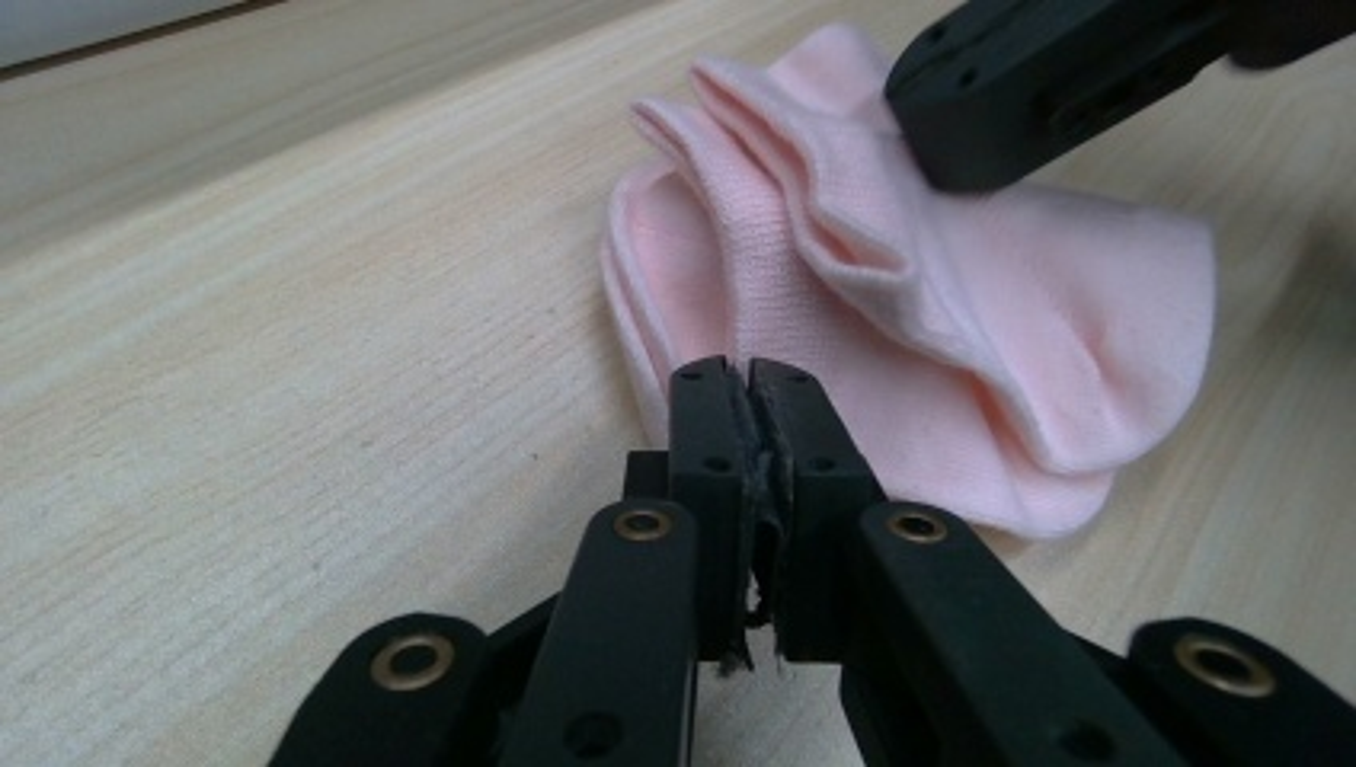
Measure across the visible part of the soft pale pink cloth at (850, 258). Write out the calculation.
Actual span ≈ 9.6 cm
Edges: (612, 199), (1208, 348)
Span in pixels = √((1208 − 612)² + (348 − 199)²) = 614 px
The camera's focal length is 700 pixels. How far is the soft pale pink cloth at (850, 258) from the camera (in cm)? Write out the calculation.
Depth = focal length × actual span ÷ span in pixels = 700 × 9.6 ÷ 614 = 10.9 cm
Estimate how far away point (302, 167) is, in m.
0.132
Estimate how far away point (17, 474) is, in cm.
9.5
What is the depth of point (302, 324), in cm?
11.5
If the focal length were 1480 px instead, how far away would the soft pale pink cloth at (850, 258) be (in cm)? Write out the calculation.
Depth = focal length × actual span ÷ span in pixels = 1480 × 9.6 ÷ 614 = 23.1 cm
